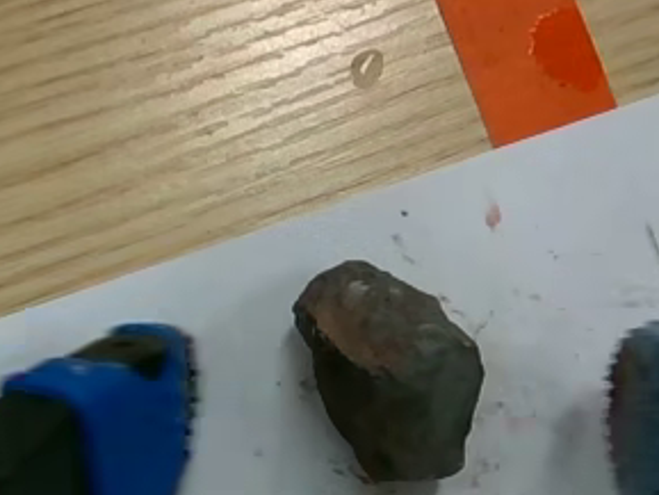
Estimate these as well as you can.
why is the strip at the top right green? it's not green, it's orange-red
Where along the depth axis is the dark mineral near (391, 370), counting from the camera? 3.9 inches
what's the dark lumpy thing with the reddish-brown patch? looks like a rock
What's the z-distance of the point at (112, 491) from the camera? 4.1 inches
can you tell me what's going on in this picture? a dark, rough lump that looks like a rock sits on a smudged white sheet on a wood-grain surface, with gripper fingers on either side and an orange-red strip near the top.
Could you figure out which of the point at (448, 356) and the point at (413, 195) is farther away? The point at (413, 195)
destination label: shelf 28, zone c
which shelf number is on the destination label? shelf 28
